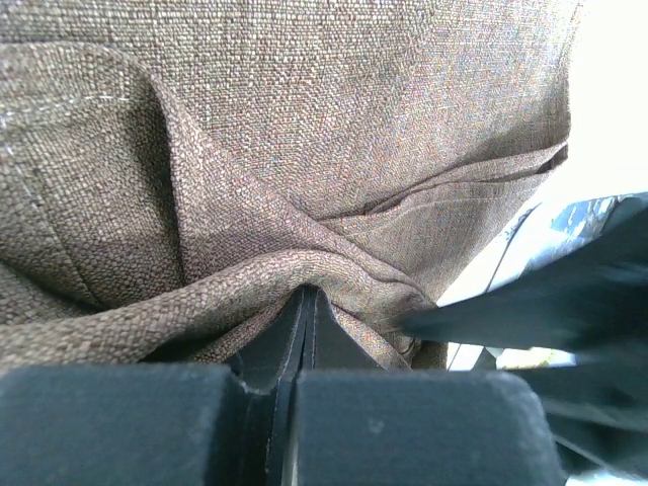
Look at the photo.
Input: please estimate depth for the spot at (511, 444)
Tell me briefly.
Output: Close to 2.9 centimeters.
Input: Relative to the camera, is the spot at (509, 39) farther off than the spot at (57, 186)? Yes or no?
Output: yes
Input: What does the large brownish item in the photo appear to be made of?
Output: Woven fabric
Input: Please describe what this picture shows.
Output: The picture shows a close view of a folded, brownish-grey woven cloth with visible stitching, with dark gripper parts at the bottom and right and a bright white area behind it.
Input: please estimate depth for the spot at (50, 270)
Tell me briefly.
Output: Somewhere near 8.4 centimeters.
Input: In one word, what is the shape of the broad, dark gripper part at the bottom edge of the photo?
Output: Rectangular
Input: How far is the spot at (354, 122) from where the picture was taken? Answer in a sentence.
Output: The camera is 13.1 centimeters from the spot at (354, 122).
